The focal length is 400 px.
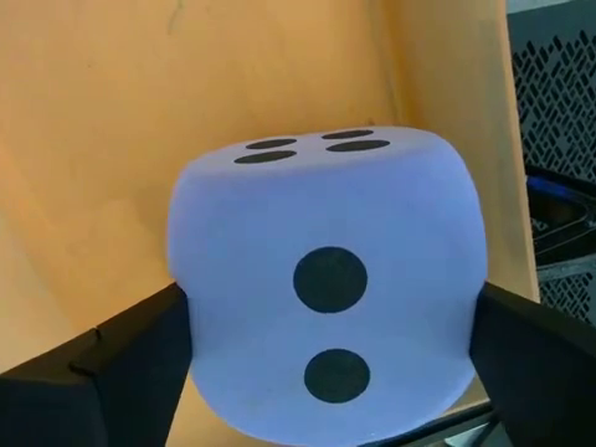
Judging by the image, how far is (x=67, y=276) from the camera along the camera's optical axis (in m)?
0.166

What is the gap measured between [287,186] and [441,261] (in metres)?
0.037

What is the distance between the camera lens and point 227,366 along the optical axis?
0.306ft

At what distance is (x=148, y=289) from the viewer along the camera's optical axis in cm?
17.3

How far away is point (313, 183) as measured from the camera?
0.084 meters

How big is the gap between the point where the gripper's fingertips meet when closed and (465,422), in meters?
0.149

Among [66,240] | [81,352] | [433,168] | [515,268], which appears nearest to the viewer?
[81,352]

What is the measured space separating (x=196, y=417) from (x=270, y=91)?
0.481 feet

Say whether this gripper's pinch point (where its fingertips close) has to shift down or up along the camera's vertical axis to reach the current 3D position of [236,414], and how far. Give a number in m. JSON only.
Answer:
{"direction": "down", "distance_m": 0.027}

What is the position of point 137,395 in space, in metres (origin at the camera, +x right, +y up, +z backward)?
(-0.028, -0.030, -0.070)

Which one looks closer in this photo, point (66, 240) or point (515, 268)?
point (515, 268)

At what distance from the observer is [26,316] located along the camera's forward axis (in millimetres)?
171

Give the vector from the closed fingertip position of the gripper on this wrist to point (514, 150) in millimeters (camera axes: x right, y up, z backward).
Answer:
(52, 39, -3)

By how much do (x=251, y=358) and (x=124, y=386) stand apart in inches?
1.29

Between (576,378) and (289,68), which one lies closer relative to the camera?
(576,378)

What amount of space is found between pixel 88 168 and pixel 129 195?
18 millimetres

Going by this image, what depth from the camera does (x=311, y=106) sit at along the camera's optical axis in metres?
0.156

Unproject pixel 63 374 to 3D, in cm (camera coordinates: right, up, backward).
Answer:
(-3.4, -2.2, -5.7)

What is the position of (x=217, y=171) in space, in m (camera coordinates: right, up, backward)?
(-0.018, 0.011, -0.088)

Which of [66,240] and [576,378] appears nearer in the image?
[576,378]

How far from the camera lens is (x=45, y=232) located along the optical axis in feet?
0.522

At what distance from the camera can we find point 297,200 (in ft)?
0.276

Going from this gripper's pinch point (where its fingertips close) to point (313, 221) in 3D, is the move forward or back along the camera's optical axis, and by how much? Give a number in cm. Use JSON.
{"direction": "back", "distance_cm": 2.4}

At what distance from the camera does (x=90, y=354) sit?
0.206 feet

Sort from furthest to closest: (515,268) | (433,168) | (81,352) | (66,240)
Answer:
(66,240)
(515,268)
(433,168)
(81,352)

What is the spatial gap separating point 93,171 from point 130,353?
10.9 cm

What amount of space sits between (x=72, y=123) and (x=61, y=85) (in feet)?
0.045
